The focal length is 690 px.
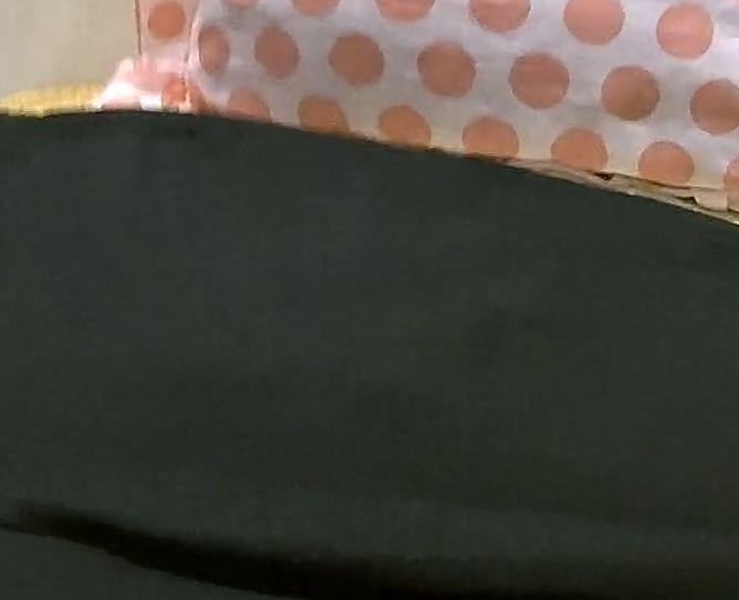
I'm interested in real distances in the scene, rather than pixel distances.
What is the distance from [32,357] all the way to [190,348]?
5.2 cm

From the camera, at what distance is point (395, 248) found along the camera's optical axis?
23.1 centimetres

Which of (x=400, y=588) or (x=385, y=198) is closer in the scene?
(x=400, y=588)

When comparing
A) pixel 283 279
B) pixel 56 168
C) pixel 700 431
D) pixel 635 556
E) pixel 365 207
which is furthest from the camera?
pixel 56 168

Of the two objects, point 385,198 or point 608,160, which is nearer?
point 385,198

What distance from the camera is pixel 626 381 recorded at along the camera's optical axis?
0.173 metres

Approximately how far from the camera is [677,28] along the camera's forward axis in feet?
0.925

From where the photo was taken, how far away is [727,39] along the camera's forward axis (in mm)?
279

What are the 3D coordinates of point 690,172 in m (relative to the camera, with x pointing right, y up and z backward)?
(0.154, 0.068, -0.306)

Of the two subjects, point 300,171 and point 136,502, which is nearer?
point 136,502

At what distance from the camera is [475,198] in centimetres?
26.8

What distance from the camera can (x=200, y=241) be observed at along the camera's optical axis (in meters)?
0.235

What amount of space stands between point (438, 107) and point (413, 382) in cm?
19.4

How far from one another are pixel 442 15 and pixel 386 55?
33 millimetres

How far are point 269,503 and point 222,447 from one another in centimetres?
2.1

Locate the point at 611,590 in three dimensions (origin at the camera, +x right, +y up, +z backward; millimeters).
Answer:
(50, -60, -126)

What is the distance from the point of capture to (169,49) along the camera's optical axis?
39.7 centimetres

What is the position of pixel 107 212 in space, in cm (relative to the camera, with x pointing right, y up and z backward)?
(-10.4, 3.8, -25.8)

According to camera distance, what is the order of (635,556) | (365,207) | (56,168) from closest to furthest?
(635,556), (365,207), (56,168)

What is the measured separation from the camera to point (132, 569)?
0.141m

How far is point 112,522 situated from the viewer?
14.1cm

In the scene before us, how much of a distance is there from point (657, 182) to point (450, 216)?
12.9 cm

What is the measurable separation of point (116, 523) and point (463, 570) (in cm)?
7.8
